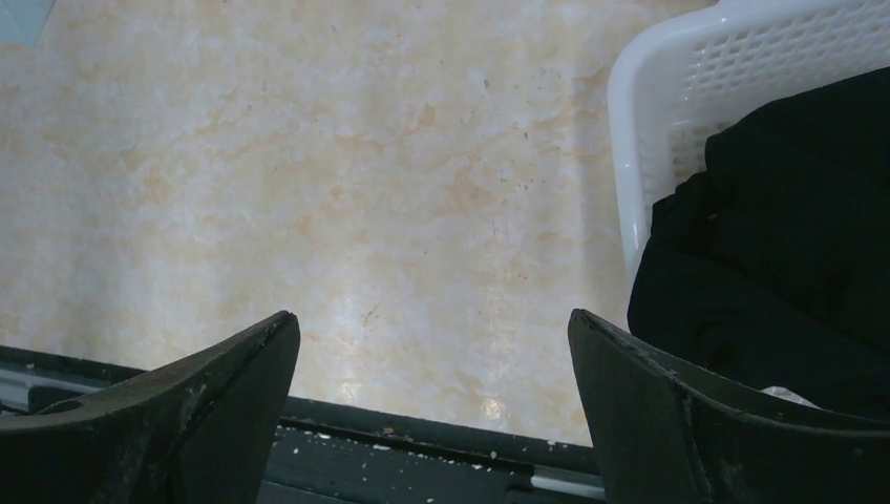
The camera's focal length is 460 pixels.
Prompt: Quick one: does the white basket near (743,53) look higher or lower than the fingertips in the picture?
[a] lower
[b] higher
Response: b

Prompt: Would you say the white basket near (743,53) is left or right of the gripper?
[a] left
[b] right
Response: b

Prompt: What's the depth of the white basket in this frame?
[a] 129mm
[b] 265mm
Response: b

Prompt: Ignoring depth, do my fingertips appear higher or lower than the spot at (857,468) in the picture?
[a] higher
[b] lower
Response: a

